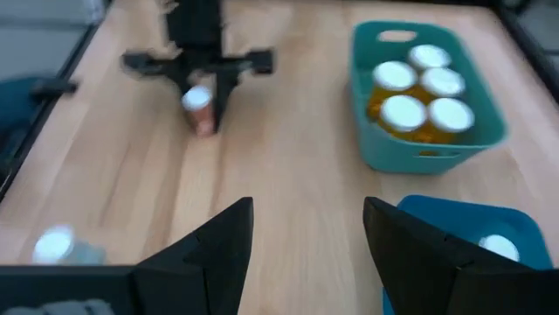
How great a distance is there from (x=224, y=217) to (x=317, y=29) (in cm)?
48.1

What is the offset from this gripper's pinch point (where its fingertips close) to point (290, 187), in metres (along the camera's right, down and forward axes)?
(0.000, 0.015, 0.217)

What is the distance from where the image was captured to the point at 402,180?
1.113 ft

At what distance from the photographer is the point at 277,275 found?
275 millimetres

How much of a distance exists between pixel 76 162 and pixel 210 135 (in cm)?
15.6

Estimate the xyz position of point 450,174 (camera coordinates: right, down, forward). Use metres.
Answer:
(0.210, 0.020, 0.348)

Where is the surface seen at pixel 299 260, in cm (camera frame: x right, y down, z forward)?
(1.8, 10.2, 28.4)

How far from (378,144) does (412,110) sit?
57 mm

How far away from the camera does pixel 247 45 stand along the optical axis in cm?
45.6

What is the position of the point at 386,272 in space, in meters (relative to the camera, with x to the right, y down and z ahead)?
(0.033, 0.035, 0.087)

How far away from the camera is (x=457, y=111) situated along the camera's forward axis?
0.310 m

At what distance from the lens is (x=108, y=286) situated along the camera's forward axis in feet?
0.113

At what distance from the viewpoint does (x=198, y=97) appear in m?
0.309

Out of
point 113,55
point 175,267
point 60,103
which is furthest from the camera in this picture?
point 113,55

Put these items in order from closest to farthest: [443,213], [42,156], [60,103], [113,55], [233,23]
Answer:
[443,213]
[42,156]
[60,103]
[113,55]
[233,23]

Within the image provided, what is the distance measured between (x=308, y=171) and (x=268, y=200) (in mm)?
61

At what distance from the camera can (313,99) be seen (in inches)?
15.83

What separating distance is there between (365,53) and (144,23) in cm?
36.7

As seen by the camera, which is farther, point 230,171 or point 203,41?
point 230,171

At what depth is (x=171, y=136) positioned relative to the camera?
1.162ft

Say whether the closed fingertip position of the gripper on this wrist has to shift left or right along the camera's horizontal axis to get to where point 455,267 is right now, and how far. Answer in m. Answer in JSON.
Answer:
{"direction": "right", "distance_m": 0.026}

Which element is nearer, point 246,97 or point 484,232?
point 484,232

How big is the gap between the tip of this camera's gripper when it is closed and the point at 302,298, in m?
0.194

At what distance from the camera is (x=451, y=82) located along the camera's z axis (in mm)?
333

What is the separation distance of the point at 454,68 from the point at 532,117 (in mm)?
160

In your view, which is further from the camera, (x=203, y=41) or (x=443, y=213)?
(x=203, y=41)

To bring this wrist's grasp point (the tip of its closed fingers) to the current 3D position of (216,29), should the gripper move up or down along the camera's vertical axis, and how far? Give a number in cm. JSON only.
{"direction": "up", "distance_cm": 15.5}
